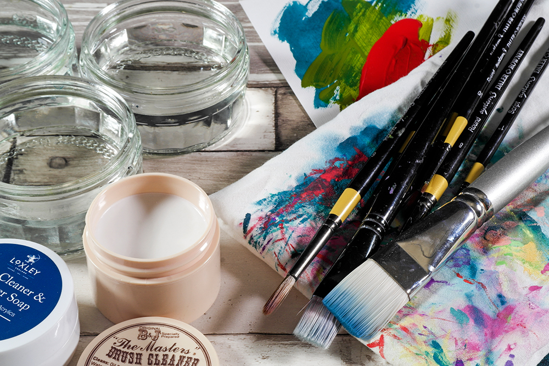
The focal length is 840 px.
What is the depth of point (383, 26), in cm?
56.4
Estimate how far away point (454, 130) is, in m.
0.48
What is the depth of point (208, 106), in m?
0.50
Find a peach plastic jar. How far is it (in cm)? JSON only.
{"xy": [153, 249], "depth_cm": 42.2}
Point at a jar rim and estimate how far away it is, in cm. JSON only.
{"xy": [145, 187], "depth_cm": 43.9}
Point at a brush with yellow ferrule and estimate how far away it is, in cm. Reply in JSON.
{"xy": [373, 170], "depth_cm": 45.7}
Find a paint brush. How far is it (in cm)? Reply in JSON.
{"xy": [377, 217], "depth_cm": 43.9}
